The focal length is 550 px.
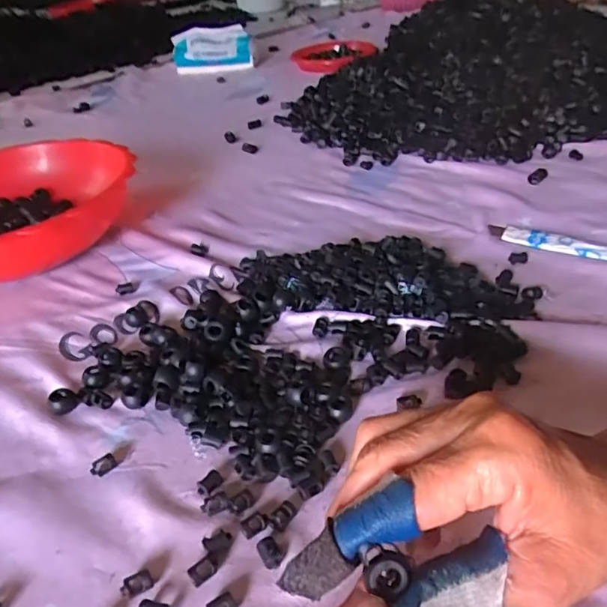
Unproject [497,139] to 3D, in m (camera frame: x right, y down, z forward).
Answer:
(0.218, -0.183, 0.617)

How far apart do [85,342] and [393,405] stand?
244 millimetres

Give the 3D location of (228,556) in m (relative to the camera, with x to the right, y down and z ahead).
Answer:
(-0.038, 0.128, 0.280)

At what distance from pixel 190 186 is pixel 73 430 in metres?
0.363

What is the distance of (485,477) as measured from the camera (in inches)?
7.73

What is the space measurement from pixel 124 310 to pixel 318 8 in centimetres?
119.6

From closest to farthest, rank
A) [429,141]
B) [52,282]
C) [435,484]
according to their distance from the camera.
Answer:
[435,484] → [52,282] → [429,141]

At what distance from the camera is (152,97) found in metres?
0.946

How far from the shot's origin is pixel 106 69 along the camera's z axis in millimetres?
1127

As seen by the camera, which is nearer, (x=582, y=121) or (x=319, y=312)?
(x=319, y=312)

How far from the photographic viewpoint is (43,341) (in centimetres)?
43.5

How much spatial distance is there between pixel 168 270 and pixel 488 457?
1.210 feet

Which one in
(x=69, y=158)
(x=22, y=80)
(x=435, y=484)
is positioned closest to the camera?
(x=435, y=484)

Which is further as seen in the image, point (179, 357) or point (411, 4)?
point (411, 4)

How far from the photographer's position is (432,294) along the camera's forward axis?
0.400 meters

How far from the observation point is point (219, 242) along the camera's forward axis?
525 mm

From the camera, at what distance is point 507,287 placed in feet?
1.393

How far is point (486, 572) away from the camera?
19.8 cm

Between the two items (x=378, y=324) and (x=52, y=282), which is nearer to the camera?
(x=378, y=324)

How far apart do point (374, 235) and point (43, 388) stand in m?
0.307

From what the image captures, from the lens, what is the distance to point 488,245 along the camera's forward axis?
0.478 meters

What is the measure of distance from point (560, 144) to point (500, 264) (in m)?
0.243

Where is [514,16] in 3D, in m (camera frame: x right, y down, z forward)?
(0.298, -0.406, 0.778)
